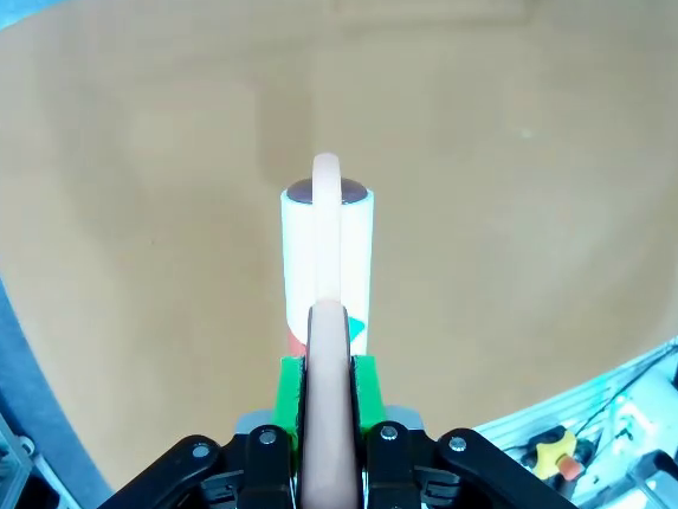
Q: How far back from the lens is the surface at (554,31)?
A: about 392 millimetres
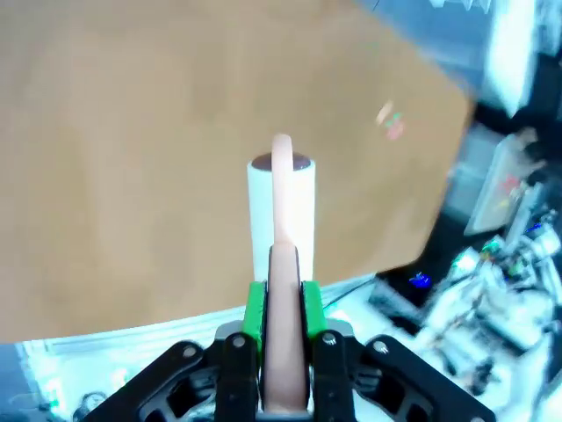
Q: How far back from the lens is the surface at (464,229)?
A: about 1821 millimetres
